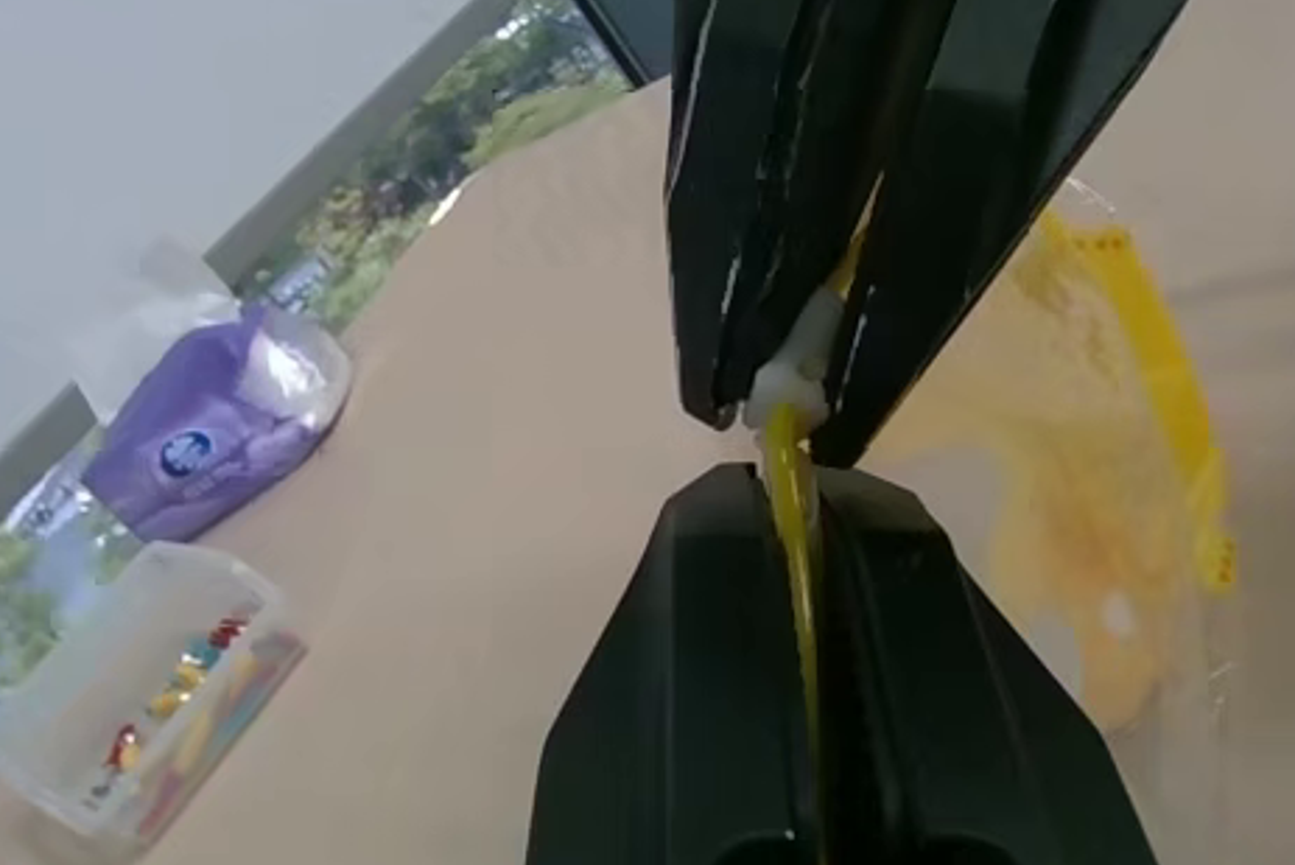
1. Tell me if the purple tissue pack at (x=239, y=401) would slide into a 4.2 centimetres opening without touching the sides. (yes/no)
No.
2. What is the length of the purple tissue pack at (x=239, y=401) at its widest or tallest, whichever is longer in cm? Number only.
13.7
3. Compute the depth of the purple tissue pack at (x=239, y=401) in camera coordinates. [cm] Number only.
55.1
